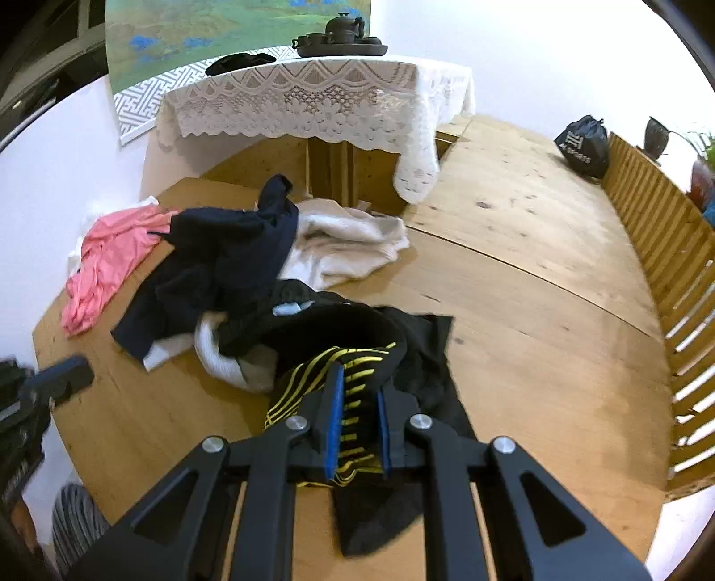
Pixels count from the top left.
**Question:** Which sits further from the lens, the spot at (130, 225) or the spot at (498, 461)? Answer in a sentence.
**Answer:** Comparing how far the spot at (498, 461) and the spot at (130, 225) are from the camera, the farther is the spot at (130, 225).

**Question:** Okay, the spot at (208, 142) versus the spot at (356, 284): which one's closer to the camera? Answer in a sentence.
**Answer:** Checking the spot at (208, 142) against the spot at (356, 284), the one with less depth is the spot at (356, 284).

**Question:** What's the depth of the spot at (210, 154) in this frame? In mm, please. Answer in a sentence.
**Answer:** From the lens, the spot at (210, 154) is about 733 mm away.

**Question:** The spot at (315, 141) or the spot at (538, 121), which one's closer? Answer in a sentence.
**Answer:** Out of the spot at (538, 121) and the spot at (315, 141), closest to the camera is the spot at (315, 141).

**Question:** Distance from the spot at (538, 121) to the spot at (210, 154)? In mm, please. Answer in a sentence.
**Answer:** The distance from the spot at (210, 154) to the spot at (538, 121) is 1667 mm.

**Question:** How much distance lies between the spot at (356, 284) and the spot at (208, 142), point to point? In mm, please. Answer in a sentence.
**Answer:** The real-world distance between the spot at (356, 284) and the spot at (208, 142) is approximately 758 mm.

